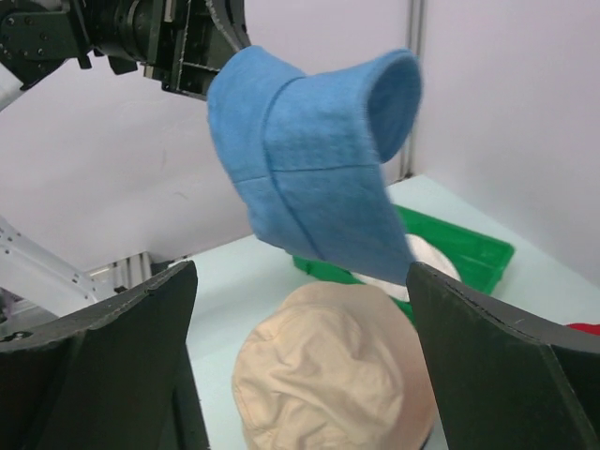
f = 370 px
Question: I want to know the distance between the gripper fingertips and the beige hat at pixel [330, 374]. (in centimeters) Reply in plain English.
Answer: Distance from the fingertips to the beige hat at pixel [330, 374]: 21.3 centimetres.

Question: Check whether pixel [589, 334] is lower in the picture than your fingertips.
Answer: Yes.

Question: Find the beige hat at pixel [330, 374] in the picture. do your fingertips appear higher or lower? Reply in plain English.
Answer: In the picture, the fingertips appear higher than the beige hat at pixel [330, 374].

